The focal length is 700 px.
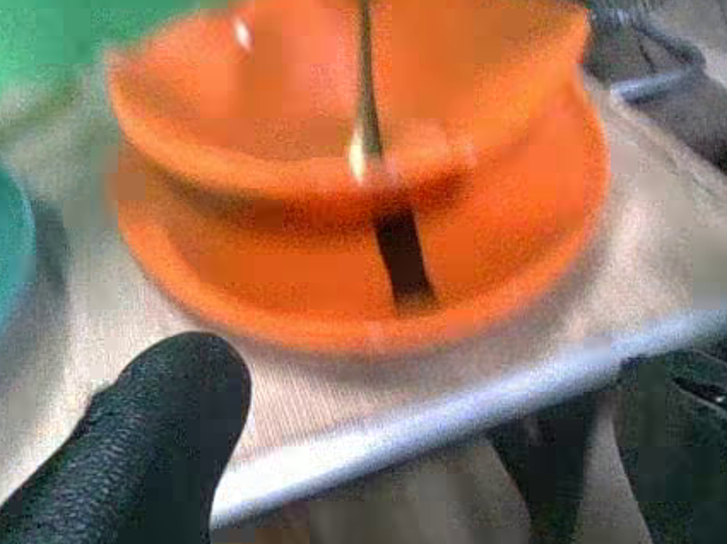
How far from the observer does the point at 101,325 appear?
0.264 metres

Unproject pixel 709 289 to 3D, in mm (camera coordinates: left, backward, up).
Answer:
(-124, -249, -7)

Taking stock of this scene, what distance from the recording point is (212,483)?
0.289 ft

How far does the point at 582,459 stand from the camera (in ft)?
1.267

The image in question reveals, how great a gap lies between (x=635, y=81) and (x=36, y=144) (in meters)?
0.743

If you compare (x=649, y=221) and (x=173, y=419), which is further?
(x=649, y=221)

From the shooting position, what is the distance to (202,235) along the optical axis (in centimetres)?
28.5

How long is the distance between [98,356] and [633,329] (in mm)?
191

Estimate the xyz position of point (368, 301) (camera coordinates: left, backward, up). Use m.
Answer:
(-0.002, -0.251, -0.011)

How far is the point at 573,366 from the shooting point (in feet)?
0.761

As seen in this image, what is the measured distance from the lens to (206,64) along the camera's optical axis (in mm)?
324

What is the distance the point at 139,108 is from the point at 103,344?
92mm

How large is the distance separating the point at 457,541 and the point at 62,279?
0.671 m

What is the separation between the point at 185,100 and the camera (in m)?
0.306

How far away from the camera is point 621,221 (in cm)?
27.8

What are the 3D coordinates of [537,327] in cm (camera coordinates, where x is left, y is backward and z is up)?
(-6.1, -24.3, -2.0)

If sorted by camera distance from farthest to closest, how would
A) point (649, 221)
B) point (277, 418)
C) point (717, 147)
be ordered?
point (717, 147), point (649, 221), point (277, 418)

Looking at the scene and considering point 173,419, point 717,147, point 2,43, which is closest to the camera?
point 173,419

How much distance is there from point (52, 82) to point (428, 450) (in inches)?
13.20

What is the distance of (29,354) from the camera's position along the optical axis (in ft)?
0.841

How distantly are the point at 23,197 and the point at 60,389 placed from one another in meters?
0.082

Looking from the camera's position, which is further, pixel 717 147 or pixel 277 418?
pixel 717 147

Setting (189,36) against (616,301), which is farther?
(189,36)
